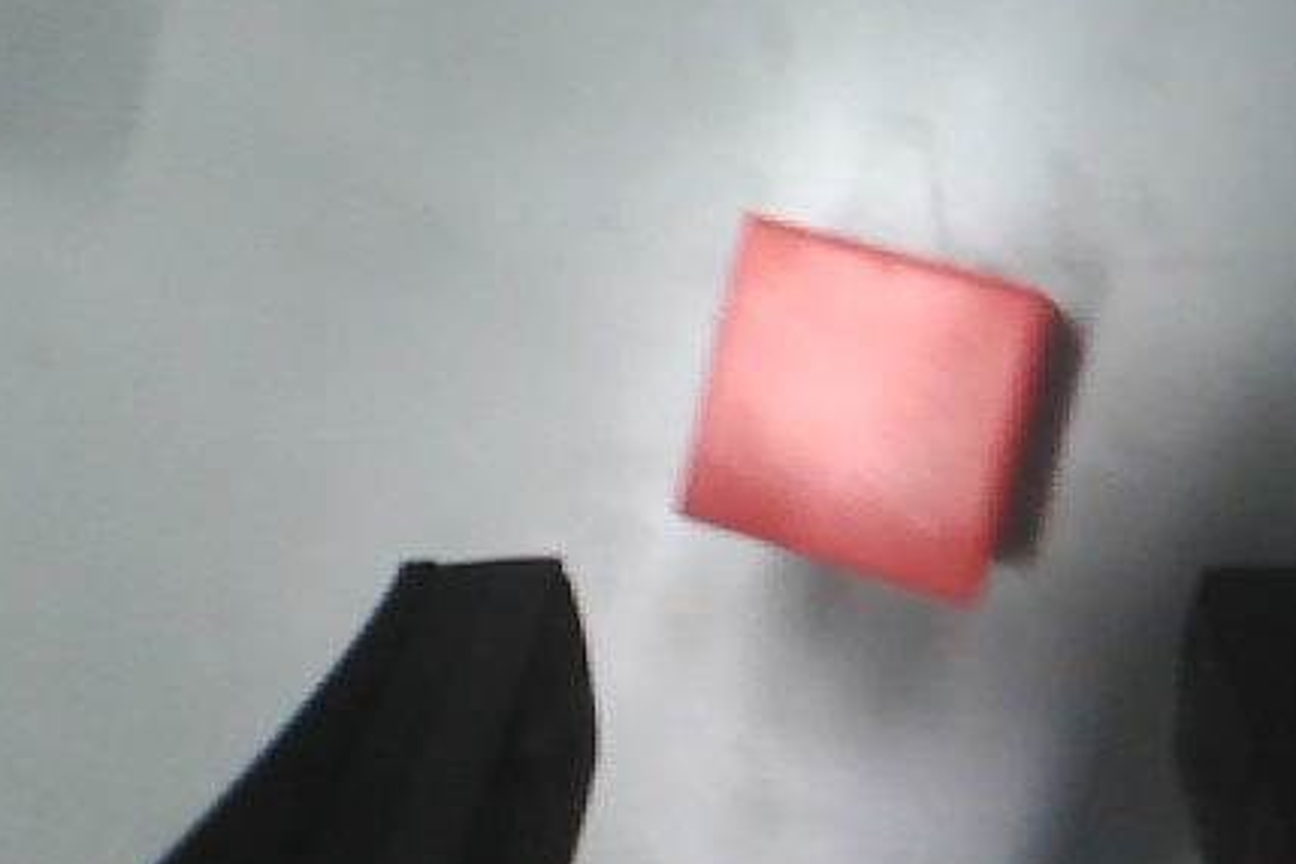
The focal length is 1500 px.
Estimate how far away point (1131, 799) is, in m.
0.186
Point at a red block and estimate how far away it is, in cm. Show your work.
Pixel: (874, 376)
Endpoints: (711, 371), (1018, 450)
Size in the image = √((1018 − 711)² + (450 − 371)²) = 317 px
True size ≈ 3.5 cm
Depth = focal length × true size / size in the image = 1500 × 3.5 / 317 = 16.6 cm
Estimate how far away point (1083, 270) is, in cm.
19.3
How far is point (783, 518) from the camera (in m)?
0.161
